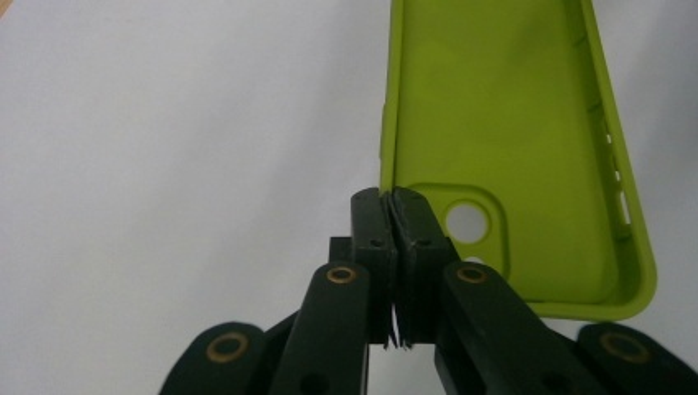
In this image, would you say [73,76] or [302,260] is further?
[73,76]

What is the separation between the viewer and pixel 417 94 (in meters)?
0.115

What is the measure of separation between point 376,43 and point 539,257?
17.4cm

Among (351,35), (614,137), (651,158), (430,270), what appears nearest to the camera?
(430,270)

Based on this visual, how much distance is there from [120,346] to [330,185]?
0.153 meters

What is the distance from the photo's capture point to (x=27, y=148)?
9.51 inches

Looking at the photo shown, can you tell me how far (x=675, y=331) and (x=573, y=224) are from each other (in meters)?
0.134

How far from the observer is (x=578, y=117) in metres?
0.107

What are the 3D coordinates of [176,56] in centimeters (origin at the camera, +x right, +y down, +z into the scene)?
(-11.7, -9.6, 24.0)

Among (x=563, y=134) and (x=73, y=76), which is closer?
(x=563, y=134)

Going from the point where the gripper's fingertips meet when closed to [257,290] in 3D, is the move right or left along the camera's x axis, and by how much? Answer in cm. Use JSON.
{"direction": "left", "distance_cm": 6.1}

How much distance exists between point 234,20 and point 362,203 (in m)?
0.206

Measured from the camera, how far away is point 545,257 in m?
0.093

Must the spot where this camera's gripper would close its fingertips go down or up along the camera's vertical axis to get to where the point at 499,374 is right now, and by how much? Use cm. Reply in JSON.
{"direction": "down", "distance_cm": 1.7}

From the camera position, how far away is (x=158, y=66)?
24.1 cm

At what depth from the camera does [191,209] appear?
0.711 ft

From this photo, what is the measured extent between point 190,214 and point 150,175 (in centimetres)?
3.9

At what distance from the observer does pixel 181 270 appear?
210 mm

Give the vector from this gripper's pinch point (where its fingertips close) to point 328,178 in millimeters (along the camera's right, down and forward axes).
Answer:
(-22, -19, 96)

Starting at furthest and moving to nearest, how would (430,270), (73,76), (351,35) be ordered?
(73,76), (351,35), (430,270)

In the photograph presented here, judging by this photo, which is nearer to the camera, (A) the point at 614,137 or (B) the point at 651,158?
(A) the point at 614,137

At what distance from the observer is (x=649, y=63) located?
197 millimetres

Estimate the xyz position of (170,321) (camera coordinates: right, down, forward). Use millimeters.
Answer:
(-103, 72, 205)

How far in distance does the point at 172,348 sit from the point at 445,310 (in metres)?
0.191

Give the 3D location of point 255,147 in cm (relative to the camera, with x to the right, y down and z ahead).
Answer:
(-5.7, -3.1, 21.9)

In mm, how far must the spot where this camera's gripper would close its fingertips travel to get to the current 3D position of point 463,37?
74

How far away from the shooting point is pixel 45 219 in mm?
229
